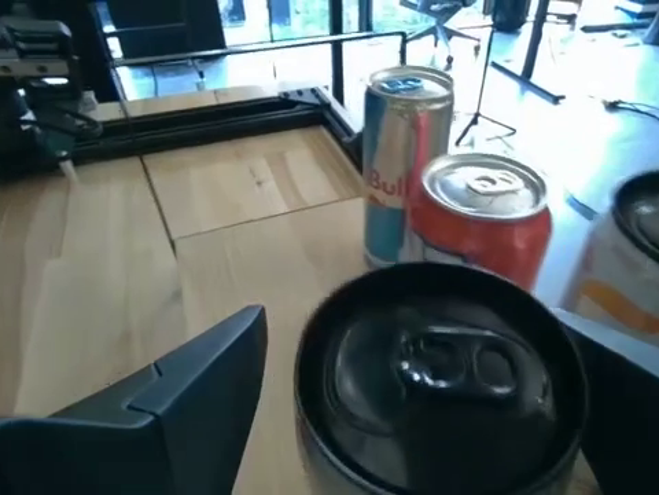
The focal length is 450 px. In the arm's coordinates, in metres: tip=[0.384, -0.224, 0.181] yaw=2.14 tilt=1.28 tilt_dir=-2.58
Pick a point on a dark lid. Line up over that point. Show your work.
Dark lid: at (442, 370)
Where the gripper would land: (413, 325)
Offset right in the image ≈ 0.003 m
Offset up in the image ≈ -0.021 m
Image right, in the arm's axes = (cos(yaw), sin(yaw)) = (cos(2.14), sin(2.14)) = (-0.539, 0.842)
Image up, in the arm's axes = (-sin(yaw), cos(yaw)) = (-0.842, -0.539)
Move = offset right · image right + offset up · image up = 0.003 · (-0.539, 0.842) + (-0.021) · (-0.842, -0.539) = (0.016, 0.014) m
Goal = tip + move = (0.384, -0.224) + (0.016, 0.014) = (0.400, -0.210) m
Length of the move = √(0.016² + 0.014²) = 0.021 m
Lined up already (within 0.02 m)? 0.021 ≥ 0.02, so no
